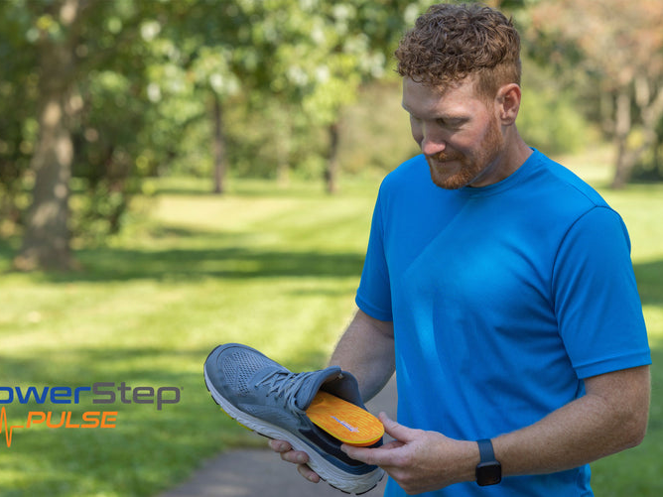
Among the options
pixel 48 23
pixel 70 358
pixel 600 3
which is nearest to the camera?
pixel 70 358

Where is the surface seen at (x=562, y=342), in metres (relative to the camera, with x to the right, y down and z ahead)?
(0.49, 0.20, 2.08)

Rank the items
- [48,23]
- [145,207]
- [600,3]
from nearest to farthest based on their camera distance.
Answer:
[48,23], [145,207], [600,3]

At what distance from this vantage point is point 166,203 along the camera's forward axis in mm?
35489

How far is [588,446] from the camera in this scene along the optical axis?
1.99m

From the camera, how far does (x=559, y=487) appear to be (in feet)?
7.17

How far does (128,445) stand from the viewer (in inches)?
260

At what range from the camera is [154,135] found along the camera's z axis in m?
22.1

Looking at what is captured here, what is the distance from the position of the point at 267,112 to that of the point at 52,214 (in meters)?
13.3

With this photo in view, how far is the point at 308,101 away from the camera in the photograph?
1272 centimetres

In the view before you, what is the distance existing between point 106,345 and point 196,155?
137ft

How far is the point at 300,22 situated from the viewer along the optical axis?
480 inches

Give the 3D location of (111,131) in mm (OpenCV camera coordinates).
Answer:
(-4998, -2664, 22458)

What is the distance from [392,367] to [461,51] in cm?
99

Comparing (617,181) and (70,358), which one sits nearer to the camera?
(70,358)

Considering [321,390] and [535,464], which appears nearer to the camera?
[535,464]

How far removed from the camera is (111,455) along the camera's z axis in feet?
21.0

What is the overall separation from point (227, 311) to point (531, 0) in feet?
19.3

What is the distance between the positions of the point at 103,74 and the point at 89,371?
1058cm

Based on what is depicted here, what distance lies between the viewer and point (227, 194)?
4107cm

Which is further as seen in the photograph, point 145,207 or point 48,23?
point 145,207

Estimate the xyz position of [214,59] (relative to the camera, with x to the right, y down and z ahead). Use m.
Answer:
(-1.48, -2.40, 12.47)

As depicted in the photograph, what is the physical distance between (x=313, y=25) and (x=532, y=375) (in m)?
10.6
